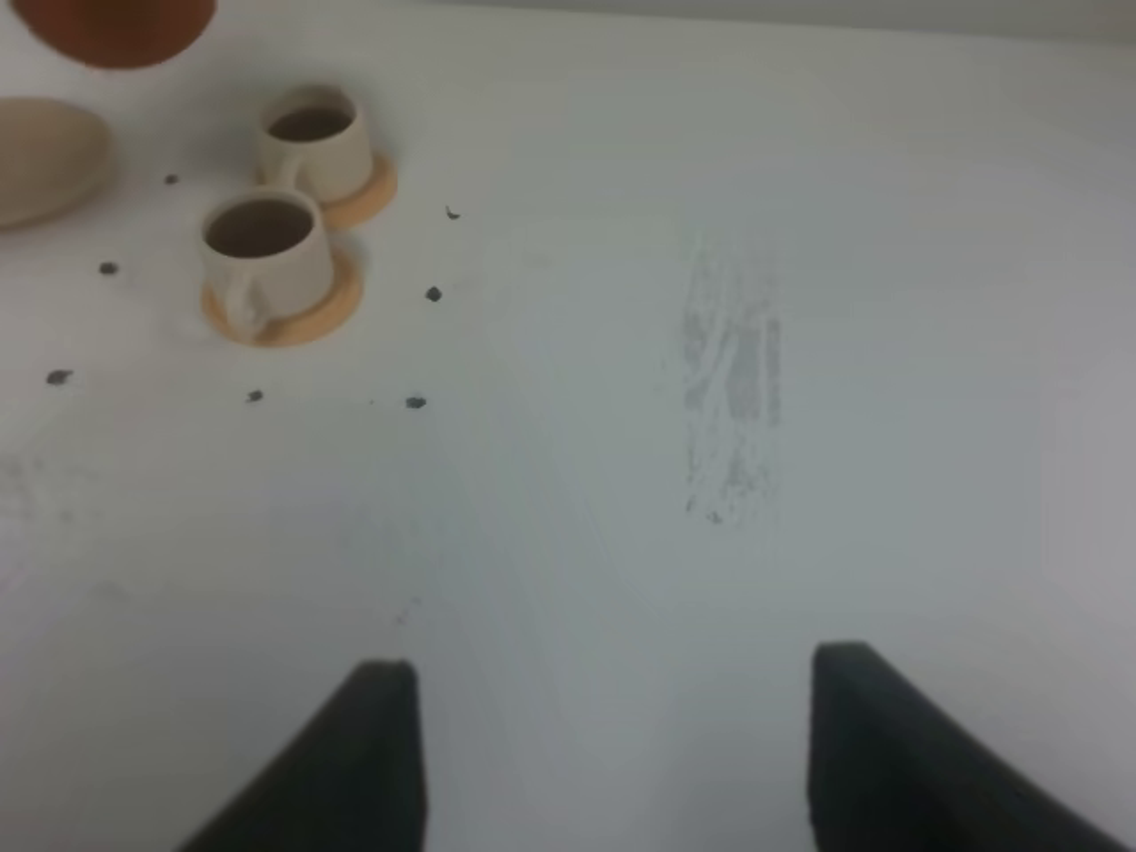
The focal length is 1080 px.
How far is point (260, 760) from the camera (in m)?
0.362
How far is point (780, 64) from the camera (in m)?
0.660
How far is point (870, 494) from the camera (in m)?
0.437
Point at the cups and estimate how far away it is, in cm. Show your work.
Position in the image: (263, 249)
Opposite edges: (238, 195), (297, 314)
Size in pixels = √((297 - 238)² + (314 - 195)²) = 133 px
Actual size ≈ 6.1 cm
Depth = focal length · actual size / size in pixels = 1080 · 6.1 / 133 = 49.5 cm
